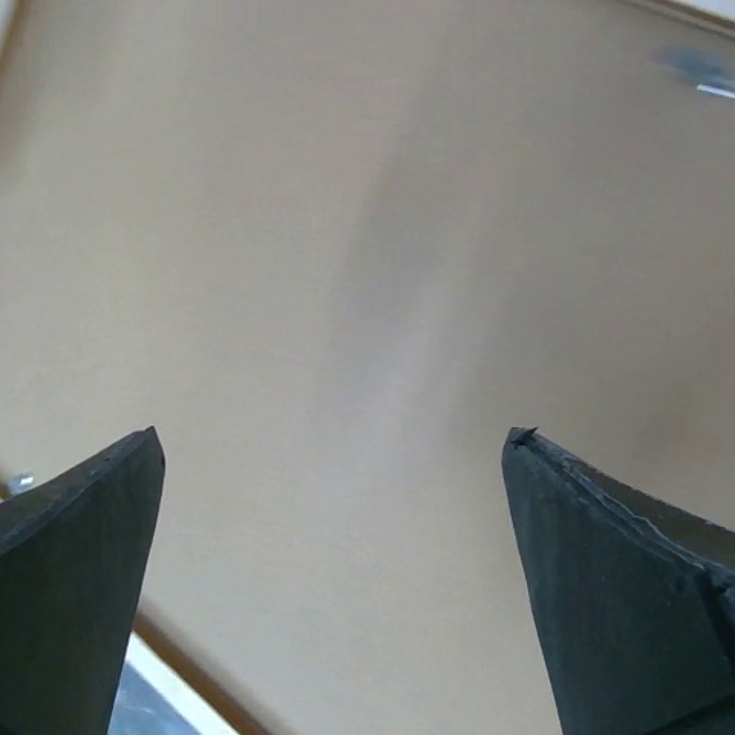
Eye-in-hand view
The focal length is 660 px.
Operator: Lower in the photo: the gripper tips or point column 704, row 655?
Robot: point column 704, row 655
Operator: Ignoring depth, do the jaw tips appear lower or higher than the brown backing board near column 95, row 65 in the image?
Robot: lower
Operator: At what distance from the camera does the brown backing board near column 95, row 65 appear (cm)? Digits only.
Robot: 30.1
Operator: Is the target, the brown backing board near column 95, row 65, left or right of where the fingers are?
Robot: left
